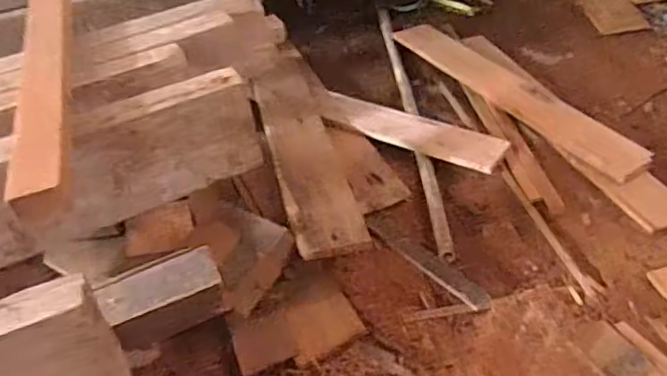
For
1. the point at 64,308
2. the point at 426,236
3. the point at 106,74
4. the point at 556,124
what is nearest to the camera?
the point at 64,308

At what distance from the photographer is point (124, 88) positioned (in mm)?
862

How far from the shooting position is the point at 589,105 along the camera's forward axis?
137.3cm

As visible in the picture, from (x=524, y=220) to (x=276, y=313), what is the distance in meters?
0.47

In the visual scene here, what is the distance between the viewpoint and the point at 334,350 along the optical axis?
96.1cm

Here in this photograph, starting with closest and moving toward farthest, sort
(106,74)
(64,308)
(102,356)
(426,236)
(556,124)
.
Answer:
(64,308), (102,356), (106,74), (426,236), (556,124)

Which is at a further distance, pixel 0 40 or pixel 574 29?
pixel 574 29

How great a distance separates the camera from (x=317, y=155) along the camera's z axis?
4.130ft

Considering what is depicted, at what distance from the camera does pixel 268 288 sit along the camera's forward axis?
99.5 centimetres

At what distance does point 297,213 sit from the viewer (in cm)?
103.3

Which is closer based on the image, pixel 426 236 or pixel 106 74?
pixel 106 74

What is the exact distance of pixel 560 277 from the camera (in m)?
1.01

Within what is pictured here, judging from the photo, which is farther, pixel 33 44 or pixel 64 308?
pixel 33 44

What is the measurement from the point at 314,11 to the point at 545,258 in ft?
3.48

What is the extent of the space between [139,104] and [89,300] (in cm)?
29.6

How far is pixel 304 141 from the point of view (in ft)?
4.20

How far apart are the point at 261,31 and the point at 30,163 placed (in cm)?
49.5

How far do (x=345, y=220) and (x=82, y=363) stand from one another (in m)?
0.49

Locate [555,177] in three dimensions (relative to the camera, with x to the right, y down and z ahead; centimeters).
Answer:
(43.9, -2.2, 115.5)

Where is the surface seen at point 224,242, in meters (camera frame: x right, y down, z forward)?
(-0.164, 0.082, 1.011)

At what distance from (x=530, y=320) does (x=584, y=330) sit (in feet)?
0.27

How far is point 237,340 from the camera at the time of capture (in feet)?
3.17

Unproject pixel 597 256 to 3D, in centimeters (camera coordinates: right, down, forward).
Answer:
(45.7, 11.8, 102.0)
